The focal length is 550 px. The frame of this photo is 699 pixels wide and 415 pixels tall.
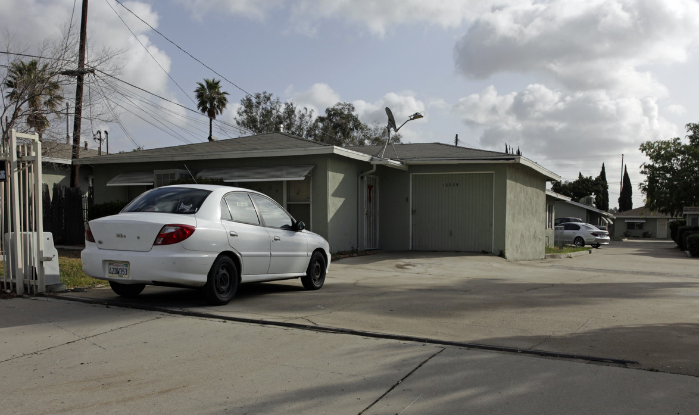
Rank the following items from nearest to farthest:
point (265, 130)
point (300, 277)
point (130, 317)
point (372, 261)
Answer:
point (130, 317) < point (300, 277) < point (372, 261) < point (265, 130)

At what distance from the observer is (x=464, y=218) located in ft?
53.7

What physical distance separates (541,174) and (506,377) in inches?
655

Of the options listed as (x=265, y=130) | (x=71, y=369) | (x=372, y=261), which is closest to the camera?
(x=71, y=369)

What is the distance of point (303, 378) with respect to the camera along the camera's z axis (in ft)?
13.9

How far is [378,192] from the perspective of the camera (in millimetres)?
16999

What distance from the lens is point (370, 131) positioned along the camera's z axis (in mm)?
48289

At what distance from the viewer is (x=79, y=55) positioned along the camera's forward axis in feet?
59.6

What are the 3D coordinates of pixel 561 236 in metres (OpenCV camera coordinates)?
(13.35, 1.80, 34.96)

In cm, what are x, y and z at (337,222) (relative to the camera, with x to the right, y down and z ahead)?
(-32, 39, 1455)

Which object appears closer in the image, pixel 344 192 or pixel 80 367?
pixel 80 367

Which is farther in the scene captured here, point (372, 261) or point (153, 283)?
point (372, 261)

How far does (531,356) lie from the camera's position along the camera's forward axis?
15.7ft

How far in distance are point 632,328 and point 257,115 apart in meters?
42.9

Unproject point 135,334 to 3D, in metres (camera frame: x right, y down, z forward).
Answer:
(-2.13, 1.27, 5.52)

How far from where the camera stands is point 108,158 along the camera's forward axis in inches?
669

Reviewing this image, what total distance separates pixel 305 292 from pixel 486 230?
909 cm

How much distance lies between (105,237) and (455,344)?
4294 millimetres

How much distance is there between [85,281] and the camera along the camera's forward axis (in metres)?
9.01

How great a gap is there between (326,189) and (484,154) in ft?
17.4

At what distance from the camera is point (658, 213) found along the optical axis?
207ft

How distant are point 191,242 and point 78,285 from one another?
135 inches

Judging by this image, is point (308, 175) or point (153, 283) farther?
point (308, 175)
